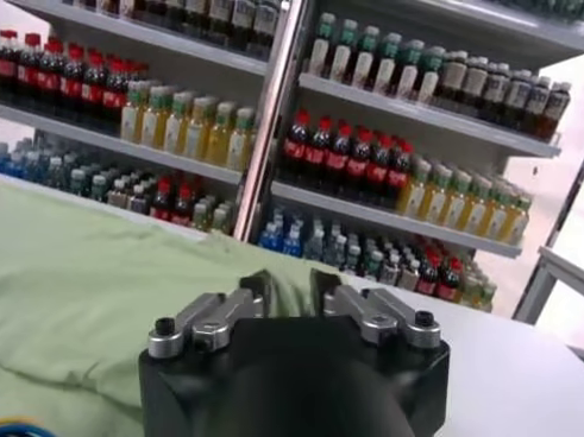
What's the camera's distance to pixel (x=120, y=87) in feet? -> approx. 4 feet
I'd like the distance from the camera to pixel (x=99, y=40). Measure in feet. -> approx. 5 feet
From the camera's point of view, is pixel (x=227, y=260) or pixel (x=206, y=177) farther away? -> pixel (x=206, y=177)
How far into the scene is pixel (x=545, y=65), counting from the camera in feet? -> approx. 5 feet
hey which is further back, pixel (x=132, y=206) or pixel (x=482, y=324) -> pixel (x=132, y=206)
What's the spatial distance between pixel (x=482, y=324) and pixel (x=99, y=40) in feet? -> approx. 5 feet
